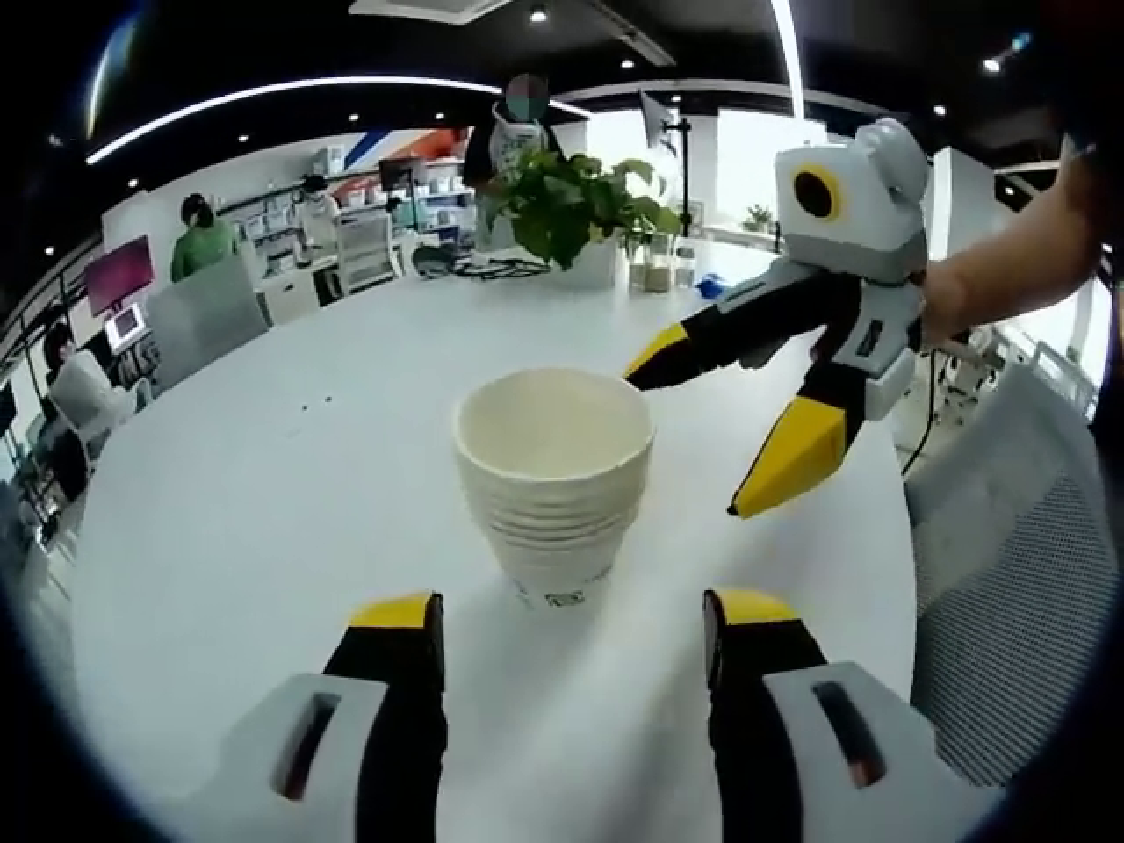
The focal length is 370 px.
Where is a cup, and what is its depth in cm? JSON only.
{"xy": [552, 439], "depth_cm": 16.2}
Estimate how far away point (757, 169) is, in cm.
387.5
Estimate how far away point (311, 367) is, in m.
0.469
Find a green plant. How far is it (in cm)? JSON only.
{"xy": [564, 202], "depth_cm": 57.1}
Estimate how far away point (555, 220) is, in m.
0.624
